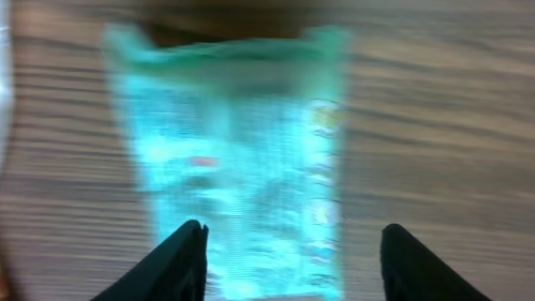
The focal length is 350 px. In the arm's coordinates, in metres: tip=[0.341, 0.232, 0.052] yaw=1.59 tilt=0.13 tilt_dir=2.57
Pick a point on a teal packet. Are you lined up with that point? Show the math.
Teal packet: pixel (227, 105)
Going straight down, the gripper lands at: (295, 175)
Gap right in the picture ~ -0.022 m
Gap up in the picture ~ 0.028 m
Picture right, in the arm's axes = (cos(yaw), sin(yaw)) = (cos(1.59), sin(1.59)) = (-0.019, 1.000)
Picture up, in the arm's axes = (-sin(yaw), cos(yaw)) = (-1.000, -0.019)
Move = gap right * picture right + gap up * picture up = -0.022 * (-0.019, 1.000) + 0.028 * (-1.000, -0.019) = (-0.028, -0.023) m
Goal = tip + move = (0.341, 0.232) + (-0.028, -0.023) = (0.313, 0.209) m
Distance to move = sqrt((-0.028)**2 + (-0.023)**2) = 0.036 m
Lined up (within 0.02 m)? 0.036 >= 0.02, so no
